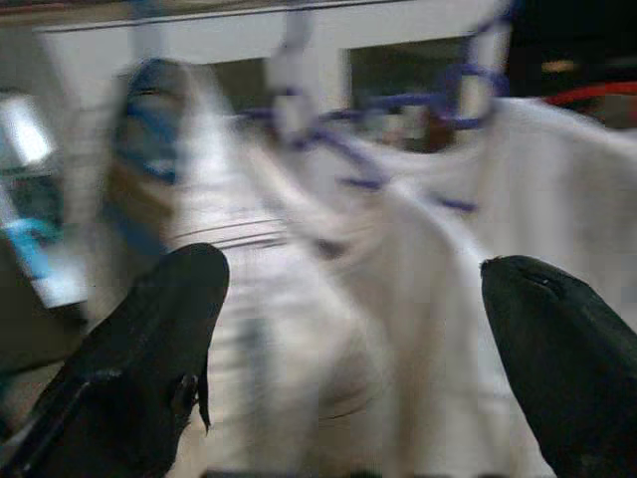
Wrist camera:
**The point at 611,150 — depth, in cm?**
~26.7 centimeters

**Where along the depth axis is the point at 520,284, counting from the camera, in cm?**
~8.6 centimeters

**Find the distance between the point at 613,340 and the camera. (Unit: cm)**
~6.4 centimeters

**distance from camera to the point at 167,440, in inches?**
~2.8 inches

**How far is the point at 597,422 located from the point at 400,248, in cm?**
~18.0 centimeters

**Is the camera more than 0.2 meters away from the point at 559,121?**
yes

